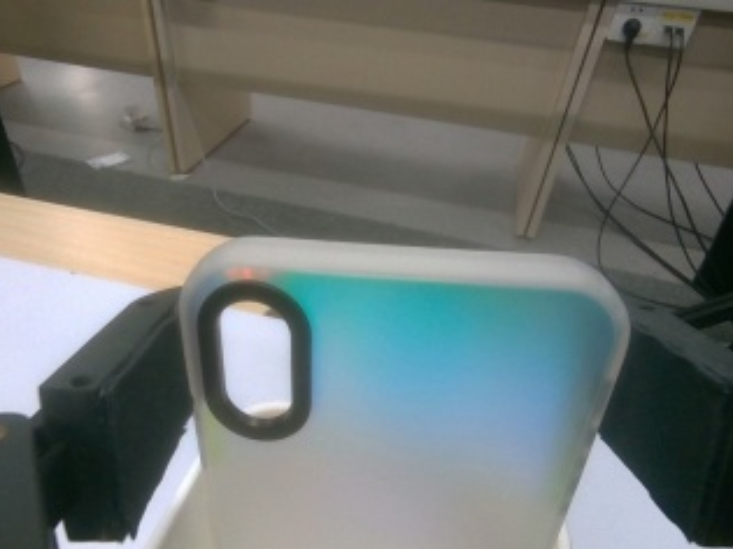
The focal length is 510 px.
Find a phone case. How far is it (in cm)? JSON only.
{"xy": [457, 345], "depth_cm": 7.1}
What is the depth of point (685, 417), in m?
0.072
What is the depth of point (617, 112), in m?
1.290
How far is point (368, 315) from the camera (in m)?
0.069
